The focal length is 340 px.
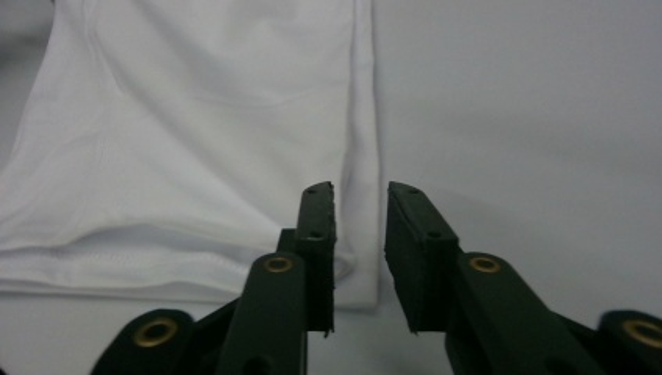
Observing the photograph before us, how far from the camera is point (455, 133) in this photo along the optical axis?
15.0 cm

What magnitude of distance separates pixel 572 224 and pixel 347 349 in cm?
9.4

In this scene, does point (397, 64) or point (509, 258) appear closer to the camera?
point (509, 258)

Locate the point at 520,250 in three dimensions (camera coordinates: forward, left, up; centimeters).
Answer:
(12.2, -6.9, -2.3)

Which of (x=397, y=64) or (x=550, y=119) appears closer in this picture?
(x=550, y=119)

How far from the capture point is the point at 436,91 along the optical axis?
16.4cm

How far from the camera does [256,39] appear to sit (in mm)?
205

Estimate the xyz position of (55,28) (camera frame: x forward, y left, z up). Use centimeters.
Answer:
(23.7, 19.3, 11.1)

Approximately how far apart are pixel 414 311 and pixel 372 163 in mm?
81

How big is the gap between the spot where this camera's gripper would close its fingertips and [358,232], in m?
0.02

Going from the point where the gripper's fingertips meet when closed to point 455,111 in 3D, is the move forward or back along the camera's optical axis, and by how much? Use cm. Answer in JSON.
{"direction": "forward", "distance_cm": 4.4}

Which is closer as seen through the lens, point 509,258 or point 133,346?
point 133,346

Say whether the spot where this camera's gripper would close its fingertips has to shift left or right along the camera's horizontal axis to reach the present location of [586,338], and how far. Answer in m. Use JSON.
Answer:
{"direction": "right", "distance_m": 0.035}

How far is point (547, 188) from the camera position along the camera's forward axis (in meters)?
0.13

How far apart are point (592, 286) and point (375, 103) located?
0.11 meters

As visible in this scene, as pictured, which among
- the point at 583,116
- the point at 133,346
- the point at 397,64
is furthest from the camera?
the point at 397,64

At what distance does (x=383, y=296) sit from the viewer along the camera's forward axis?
12.6 centimetres

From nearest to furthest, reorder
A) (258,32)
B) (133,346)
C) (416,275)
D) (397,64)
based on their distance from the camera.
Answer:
(133,346) < (416,275) < (397,64) < (258,32)

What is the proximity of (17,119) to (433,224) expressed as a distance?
0.26 m

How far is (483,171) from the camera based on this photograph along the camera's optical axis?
5.46 inches

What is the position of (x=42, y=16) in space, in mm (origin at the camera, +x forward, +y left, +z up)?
(271, 231, 137)

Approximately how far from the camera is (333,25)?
202 millimetres

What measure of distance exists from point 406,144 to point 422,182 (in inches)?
0.80

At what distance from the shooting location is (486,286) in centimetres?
6.2

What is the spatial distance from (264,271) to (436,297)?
38 millimetres

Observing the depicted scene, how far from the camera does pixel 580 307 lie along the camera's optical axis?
11.4 centimetres

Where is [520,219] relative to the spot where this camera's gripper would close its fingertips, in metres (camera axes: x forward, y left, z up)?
(0.014, -0.063, -0.006)
